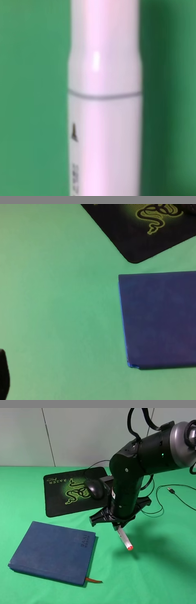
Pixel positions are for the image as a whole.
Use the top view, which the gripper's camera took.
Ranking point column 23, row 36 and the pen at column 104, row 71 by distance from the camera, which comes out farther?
point column 23, row 36
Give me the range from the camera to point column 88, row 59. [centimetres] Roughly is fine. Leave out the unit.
11
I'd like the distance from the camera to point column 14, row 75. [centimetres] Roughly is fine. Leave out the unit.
17
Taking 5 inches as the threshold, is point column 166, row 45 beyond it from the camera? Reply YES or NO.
YES
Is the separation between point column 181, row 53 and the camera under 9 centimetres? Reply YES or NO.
NO
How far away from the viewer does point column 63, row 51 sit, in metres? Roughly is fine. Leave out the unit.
0.17
